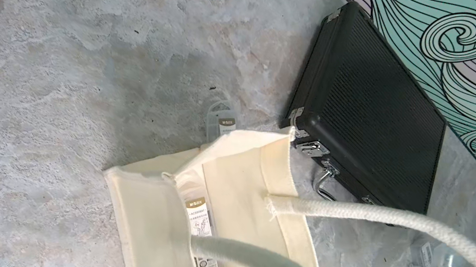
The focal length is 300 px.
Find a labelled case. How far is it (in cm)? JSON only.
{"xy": [368, 121], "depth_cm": 44.8}
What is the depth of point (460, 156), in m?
0.72
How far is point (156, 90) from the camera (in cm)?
35.9
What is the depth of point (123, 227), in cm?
32.7
